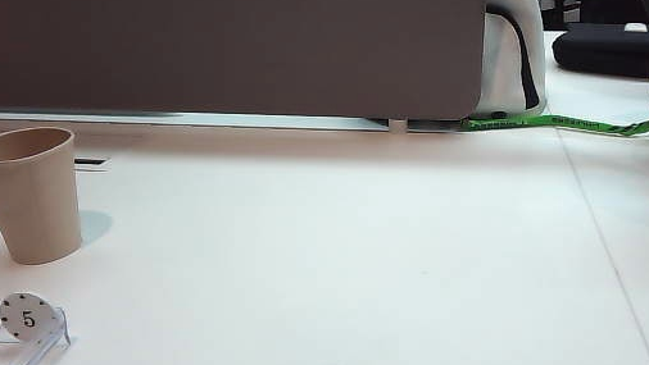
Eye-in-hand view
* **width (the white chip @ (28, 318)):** 32 millimeters.
